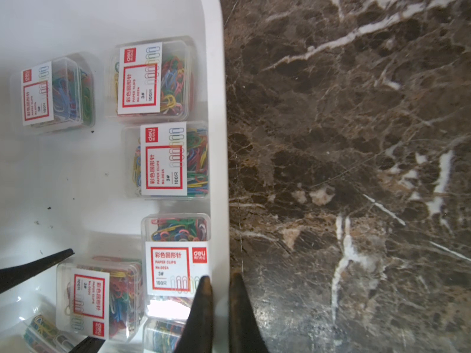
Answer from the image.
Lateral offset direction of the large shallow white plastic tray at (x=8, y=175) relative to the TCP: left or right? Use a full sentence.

Compared with the jaws, the large shallow white plastic tray is off to the left.

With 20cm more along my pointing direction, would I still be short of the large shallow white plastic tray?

no

